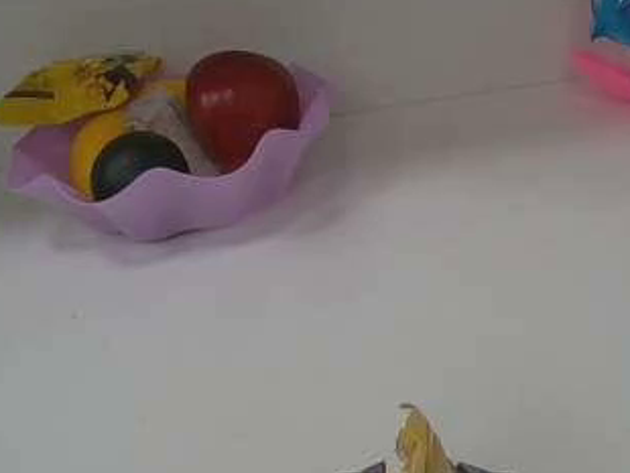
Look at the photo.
Comparing pixel (446,212) and pixel (596,124), the smaller distance from the camera belongs to pixel (446,212).
The real-world distance between pixel (393,98) and pixel (92,100) is approximately 0.233 m.
Seen from the camera, of pixel (393,98) and pixel (171,102) the further one is pixel (393,98).
From where the picture was taken, pixel (127,362) is about 0.400 m away.
Taking depth into account, pixel (171,102) and pixel (456,268) are 0.246 m apart.
Seen from the camera, pixel (456,268) lies at a depth of 0.420 m.
Along the camera's viewing axis, pixel (92,100) is 0.554 m out.
